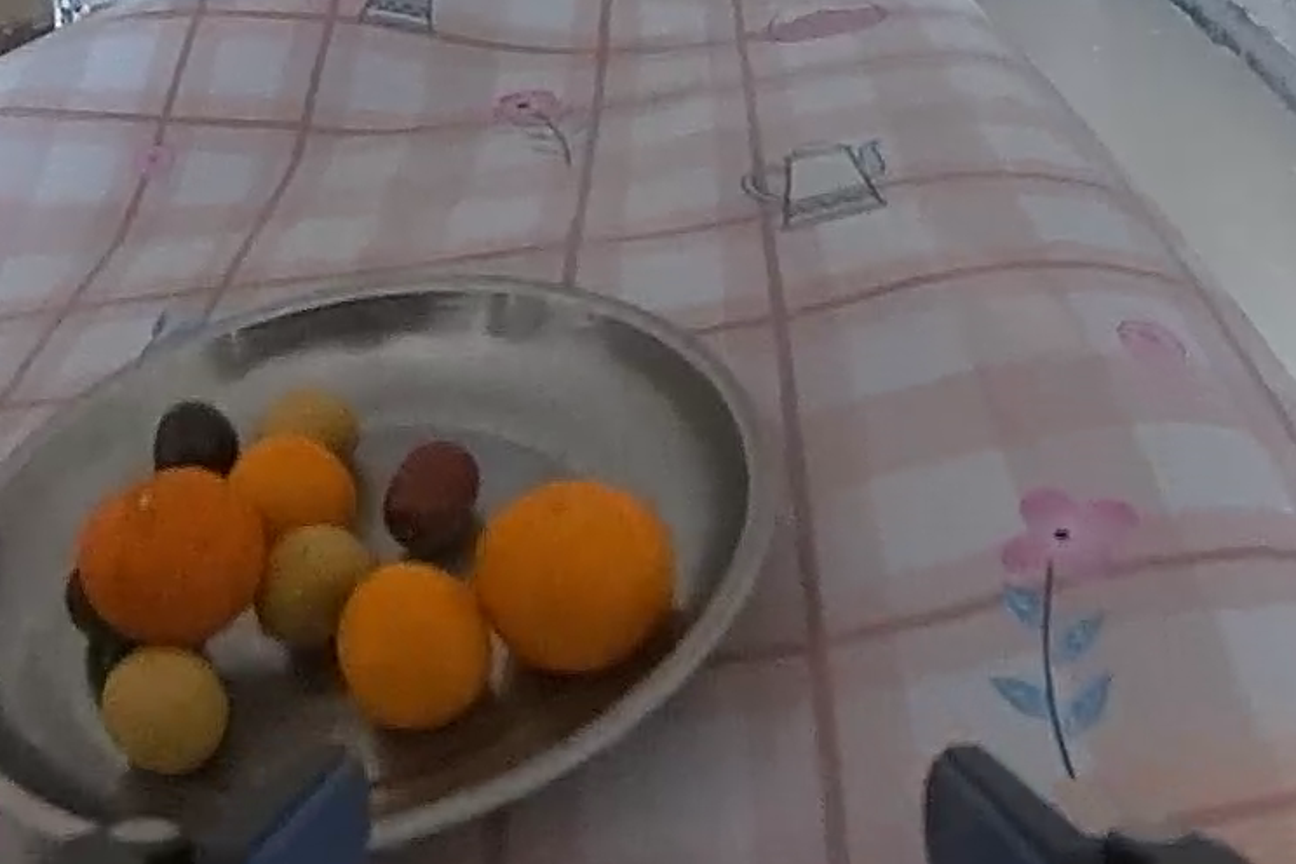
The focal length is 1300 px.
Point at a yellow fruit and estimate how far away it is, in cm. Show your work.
Position in the image: (415, 641)
Edges: (413, 563), (413, 730)
Apparent span = 730 - 563 = 167 px
True span ≈ 3.4 cm
Depth = focal length × true span / apparent span = 1300 × 3.4 / 167 = 26.5 cm
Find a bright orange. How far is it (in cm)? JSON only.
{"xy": [173, 554], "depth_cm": 25.9}
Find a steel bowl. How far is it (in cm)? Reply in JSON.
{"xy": [540, 382], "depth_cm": 35.0}
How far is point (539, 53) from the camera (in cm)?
58.0
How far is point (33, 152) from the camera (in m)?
0.512
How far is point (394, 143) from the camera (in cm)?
52.9
